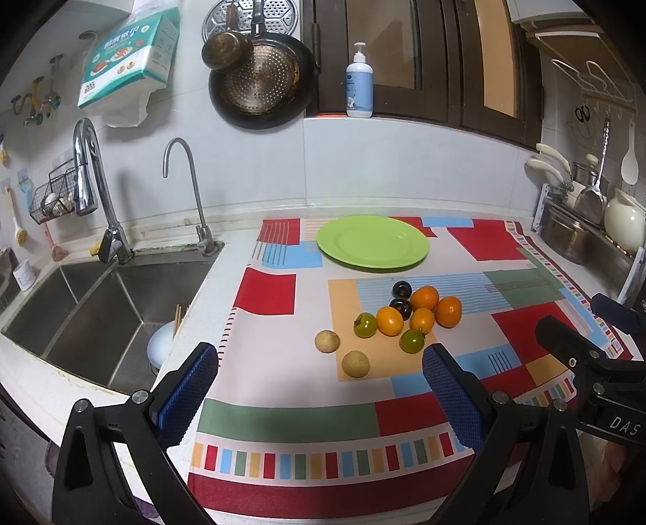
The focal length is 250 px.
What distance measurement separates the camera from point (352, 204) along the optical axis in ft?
1.823

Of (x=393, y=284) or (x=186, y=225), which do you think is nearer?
(x=393, y=284)

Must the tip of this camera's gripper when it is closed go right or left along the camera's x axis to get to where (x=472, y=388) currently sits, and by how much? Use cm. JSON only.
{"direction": "right", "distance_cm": 5.4}

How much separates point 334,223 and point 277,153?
20.0cm

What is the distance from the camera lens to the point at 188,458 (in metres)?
0.157

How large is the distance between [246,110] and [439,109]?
1.528ft

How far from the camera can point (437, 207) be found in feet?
1.809

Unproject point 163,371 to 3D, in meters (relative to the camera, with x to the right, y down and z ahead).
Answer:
(-0.190, 0.118, 0.240)

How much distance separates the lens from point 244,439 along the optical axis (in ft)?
0.596

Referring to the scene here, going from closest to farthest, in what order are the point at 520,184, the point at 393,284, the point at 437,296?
the point at 437,296 < the point at 393,284 < the point at 520,184

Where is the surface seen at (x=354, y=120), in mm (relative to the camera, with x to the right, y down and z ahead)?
(72, -325, 449)

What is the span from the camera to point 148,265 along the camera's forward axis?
0.484m

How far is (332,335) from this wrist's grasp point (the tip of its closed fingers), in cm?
13.7

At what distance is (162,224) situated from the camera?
549 mm

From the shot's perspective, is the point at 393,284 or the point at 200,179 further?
the point at 200,179

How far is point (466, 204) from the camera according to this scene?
0.555 metres

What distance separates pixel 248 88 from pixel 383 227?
0.408 m

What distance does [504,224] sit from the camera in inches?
21.59

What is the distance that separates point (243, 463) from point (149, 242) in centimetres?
60.0

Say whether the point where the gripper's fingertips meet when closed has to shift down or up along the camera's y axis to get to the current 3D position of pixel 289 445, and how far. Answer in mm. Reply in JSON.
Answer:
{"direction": "down", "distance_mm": 117}

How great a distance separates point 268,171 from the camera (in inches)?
20.06

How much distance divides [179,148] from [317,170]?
333mm

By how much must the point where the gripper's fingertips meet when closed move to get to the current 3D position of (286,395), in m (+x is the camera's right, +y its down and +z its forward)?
(-0.033, 0.087, 0.095)

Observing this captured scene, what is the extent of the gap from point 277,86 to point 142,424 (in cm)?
51.3

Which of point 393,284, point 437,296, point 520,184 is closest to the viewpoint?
point 437,296

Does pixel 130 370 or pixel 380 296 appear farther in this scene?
pixel 130 370

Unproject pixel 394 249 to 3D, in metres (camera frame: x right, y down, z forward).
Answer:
(0.141, -0.047, 0.454)
